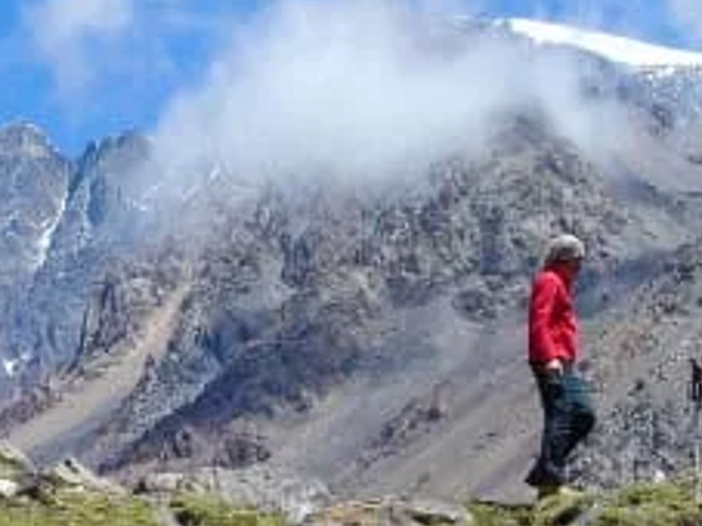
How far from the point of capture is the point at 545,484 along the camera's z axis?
40215mm

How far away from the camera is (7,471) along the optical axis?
64241 mm

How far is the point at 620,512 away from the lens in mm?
39530

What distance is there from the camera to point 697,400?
4372cm

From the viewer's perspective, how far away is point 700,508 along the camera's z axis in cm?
4232

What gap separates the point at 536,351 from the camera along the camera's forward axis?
35.4m

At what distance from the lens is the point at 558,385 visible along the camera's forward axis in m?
35.5

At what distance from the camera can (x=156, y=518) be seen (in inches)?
2424
